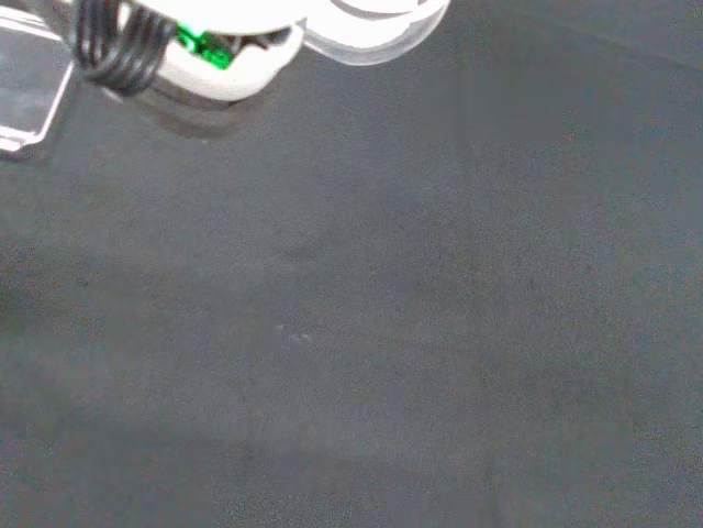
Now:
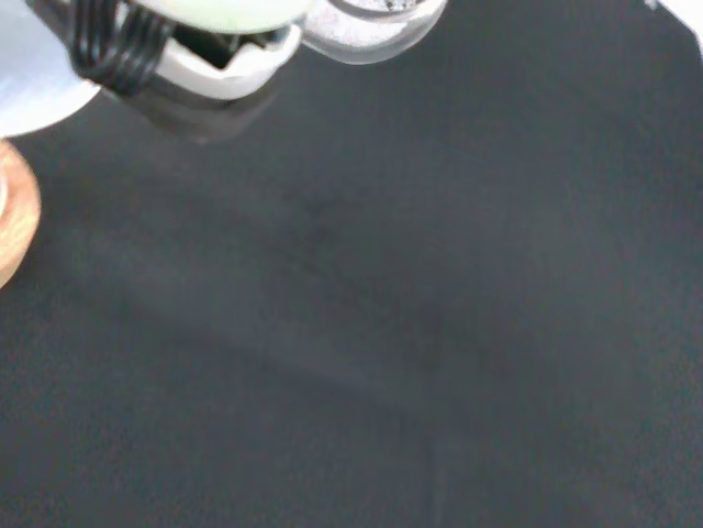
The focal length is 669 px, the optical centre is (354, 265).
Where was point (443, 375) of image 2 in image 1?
[503, 425]
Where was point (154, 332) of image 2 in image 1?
[102, 442]
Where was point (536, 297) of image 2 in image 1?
[624, 301]
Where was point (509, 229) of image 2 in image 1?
[571, 226]
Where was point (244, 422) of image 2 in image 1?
out of view
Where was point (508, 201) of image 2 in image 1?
[565, 194]
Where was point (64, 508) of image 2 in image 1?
out of view
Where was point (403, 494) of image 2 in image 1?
out of view
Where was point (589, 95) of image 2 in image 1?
[655, 51]
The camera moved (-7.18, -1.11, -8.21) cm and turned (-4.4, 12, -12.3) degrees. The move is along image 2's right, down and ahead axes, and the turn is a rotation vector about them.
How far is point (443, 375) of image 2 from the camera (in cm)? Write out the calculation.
Match in image 1: (503, 425)
Lens distortion: small
Without the rotation = (503, 425) rotated by (4.4, -12, 12.3) degrees = (330, 382)
Parallax in x = 330 - 443 = -113 px
Pixels from centre = 330 - 354 = -24 px
Depth = (focal length * move right - pixels from centre * move ahead) / parallax = (669 * (-7.18) - (-24) * (-8.21)) / (-113) = (-4803.42 - 197.04) / (-113) = -5000.46 / (-113) = 44.3 cm
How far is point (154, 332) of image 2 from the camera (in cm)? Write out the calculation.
Match in image 1: (102, 442)
Lens distortion: small
Without the rotation = (102, 442) rotated by (4.4, -12, 12.3) degrees = (-99, 326)
Parallax in x = -99 - 154 = -253 px
Pixels from centre = -99 - 354 = -453 px
Depth = (focal length * move right - pixels from centre * move ahead) / parallax = (669 * (-7.18) - (-453) * (-8.21)) / (-253) = (-4803.42 - 3719.13) / (-253) = -8522.55 / (-253) = 33.7 cm
